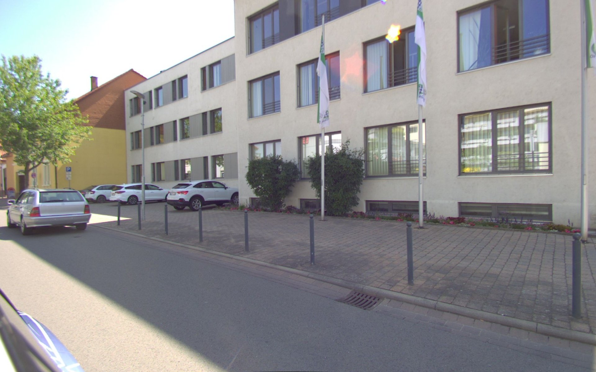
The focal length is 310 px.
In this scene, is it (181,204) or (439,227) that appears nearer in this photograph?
(439,227)

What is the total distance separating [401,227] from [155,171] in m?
25.4

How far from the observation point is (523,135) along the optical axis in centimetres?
907

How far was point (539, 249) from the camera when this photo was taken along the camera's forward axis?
6.05m

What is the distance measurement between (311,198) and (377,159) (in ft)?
11.0

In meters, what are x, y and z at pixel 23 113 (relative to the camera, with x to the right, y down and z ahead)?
(-19.26, -4.98, 22.06)

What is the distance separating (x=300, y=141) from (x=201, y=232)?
22.1 feet

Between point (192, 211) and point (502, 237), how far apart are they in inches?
523

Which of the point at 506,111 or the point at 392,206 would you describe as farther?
the point at 392,206

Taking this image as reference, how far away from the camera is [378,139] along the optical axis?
12294 mm

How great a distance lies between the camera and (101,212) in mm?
17507

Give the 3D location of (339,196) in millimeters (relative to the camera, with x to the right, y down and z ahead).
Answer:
(1680, 398, 11218)

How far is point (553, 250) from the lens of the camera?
603 cm

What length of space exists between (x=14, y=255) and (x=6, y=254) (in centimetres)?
29

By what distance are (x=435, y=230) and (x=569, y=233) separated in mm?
2851

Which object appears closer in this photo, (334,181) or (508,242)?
(508,242)

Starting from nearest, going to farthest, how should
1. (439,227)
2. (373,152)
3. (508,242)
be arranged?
(508,242)
(439,227)
(373,152)

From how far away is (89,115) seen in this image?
2976 cm

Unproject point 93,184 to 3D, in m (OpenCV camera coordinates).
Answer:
(-19.34, -0.07, 30.00)

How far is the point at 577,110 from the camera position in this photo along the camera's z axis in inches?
322

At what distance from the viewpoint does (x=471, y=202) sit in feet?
32.4

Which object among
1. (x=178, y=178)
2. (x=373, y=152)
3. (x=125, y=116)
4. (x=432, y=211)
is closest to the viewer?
(x=432, y=211)

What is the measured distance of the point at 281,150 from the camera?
51.1ft
